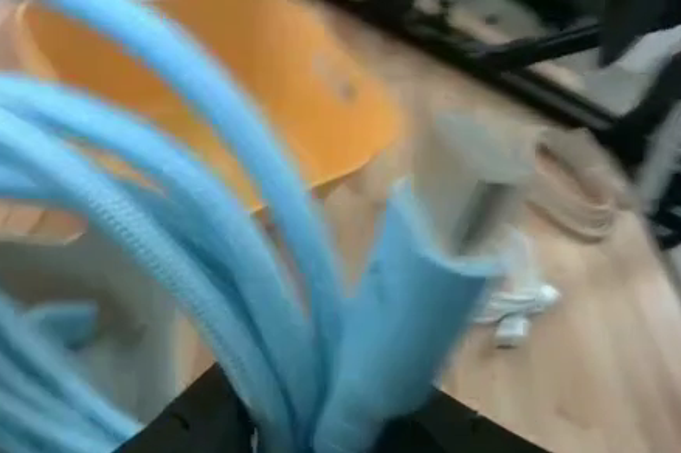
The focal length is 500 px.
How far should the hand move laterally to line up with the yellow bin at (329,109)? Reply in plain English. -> The sideways correction needed to align the end effector with the yellow bin at (329,109) is 1.4 in to the right.
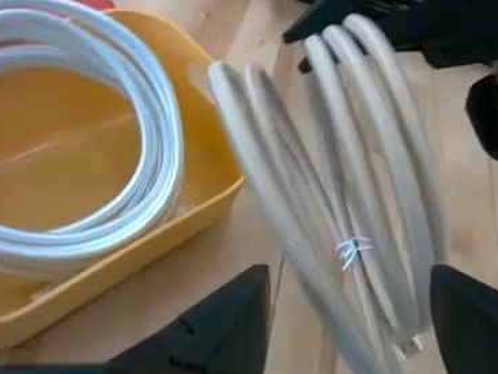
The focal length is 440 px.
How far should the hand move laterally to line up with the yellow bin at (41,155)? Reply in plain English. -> The sideways correction needed to align the end effector with the yellow bin at (41,155) is 7.9 in to the left.
